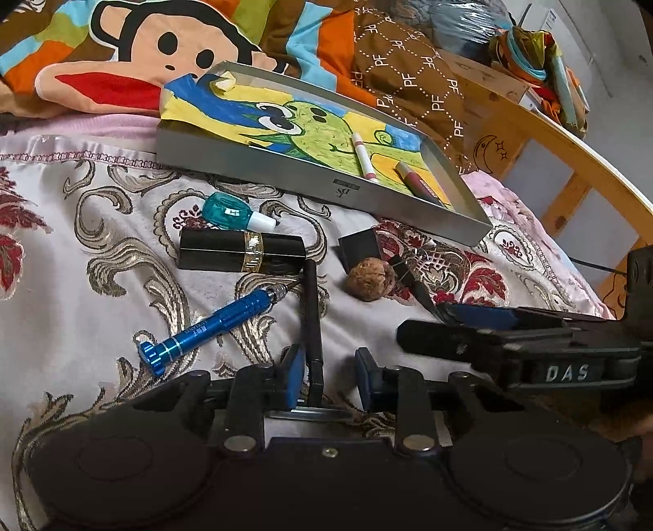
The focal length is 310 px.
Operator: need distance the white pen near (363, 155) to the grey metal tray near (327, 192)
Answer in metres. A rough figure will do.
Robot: 0.11m
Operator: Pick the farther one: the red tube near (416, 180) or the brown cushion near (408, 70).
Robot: The brown cushion
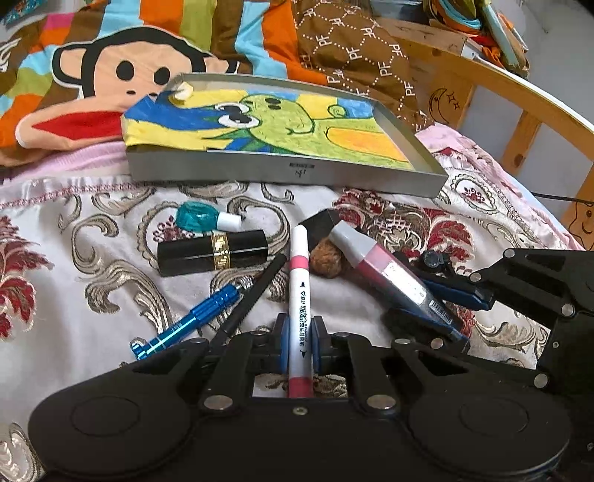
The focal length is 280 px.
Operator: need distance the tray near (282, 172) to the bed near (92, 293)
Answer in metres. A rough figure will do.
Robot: 0.20m
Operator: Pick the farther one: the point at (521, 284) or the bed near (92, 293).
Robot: The bed near (92, 293)
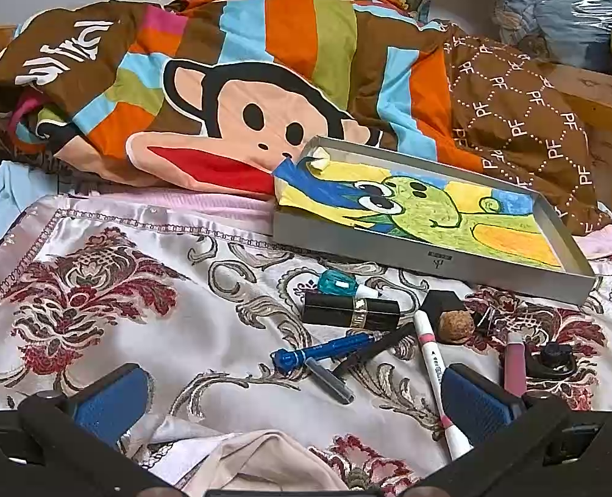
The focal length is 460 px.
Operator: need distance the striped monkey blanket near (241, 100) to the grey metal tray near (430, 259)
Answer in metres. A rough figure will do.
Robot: 0.38m
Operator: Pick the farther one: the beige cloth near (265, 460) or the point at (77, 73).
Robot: The point at (77, 73)
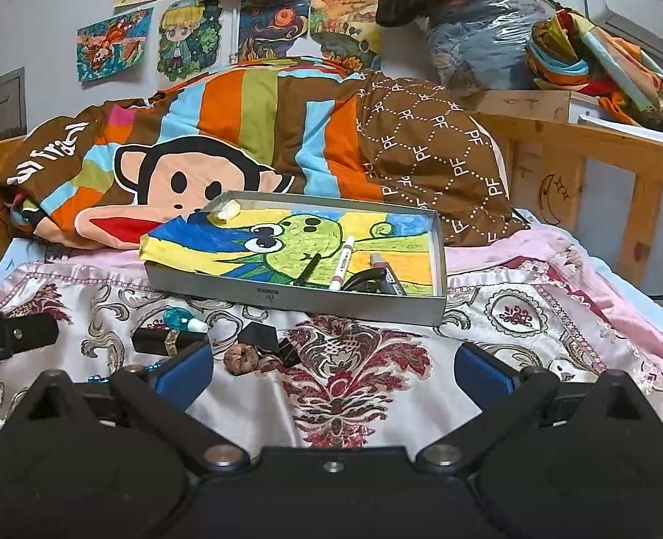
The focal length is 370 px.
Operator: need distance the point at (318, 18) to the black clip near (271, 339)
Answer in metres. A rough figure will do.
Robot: 1.33m
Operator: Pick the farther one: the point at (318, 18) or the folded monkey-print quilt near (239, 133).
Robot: The point at (318, 18)
